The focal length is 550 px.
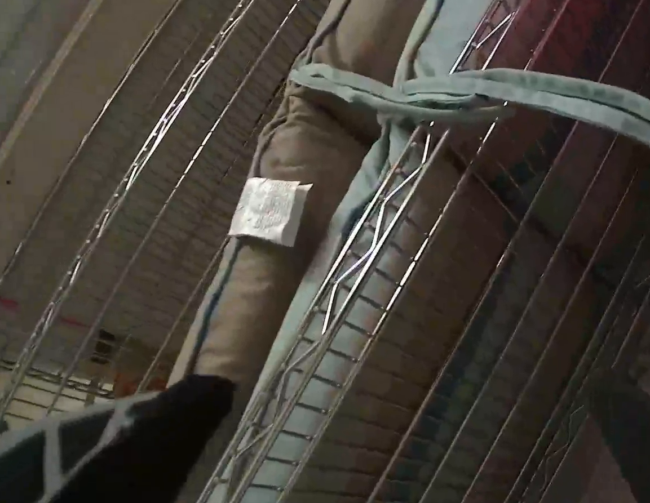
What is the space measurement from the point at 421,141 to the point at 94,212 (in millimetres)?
647

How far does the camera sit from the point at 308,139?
1.591 feet

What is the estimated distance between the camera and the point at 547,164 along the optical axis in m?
0.447

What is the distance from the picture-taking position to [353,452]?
1.337ft

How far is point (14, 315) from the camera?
2.745ft

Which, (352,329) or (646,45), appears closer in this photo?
(352,329)

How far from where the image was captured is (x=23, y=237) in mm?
806

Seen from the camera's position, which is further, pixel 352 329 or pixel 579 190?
pixel 579 190

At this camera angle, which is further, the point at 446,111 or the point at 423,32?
the point at 423,32

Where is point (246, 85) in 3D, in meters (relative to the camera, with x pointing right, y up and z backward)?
(-0.102, 0.211, -0.707)

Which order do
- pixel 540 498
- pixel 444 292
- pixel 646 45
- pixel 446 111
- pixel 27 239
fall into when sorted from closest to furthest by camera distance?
pixel 446 111
pixel 444 292
pixel 646 45
pixel 540 498
pixel 27 239

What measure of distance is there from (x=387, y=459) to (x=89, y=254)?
393 mm

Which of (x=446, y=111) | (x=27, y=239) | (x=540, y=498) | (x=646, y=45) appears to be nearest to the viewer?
(x=446, y=111)

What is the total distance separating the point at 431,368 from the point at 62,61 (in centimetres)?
66.4

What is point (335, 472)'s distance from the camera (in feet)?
1.319

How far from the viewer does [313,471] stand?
38.8cm

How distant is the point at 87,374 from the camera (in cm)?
94.4

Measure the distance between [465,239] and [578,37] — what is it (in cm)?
19.1

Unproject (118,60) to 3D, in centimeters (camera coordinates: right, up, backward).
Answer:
(-30.3, 27.4, -80.4)

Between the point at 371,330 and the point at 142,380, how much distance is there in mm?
740

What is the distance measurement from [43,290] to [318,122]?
0.574 metres

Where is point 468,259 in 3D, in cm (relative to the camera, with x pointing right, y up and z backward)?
(11.1, -0.6, -42.1)

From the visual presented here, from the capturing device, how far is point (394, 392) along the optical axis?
416mm
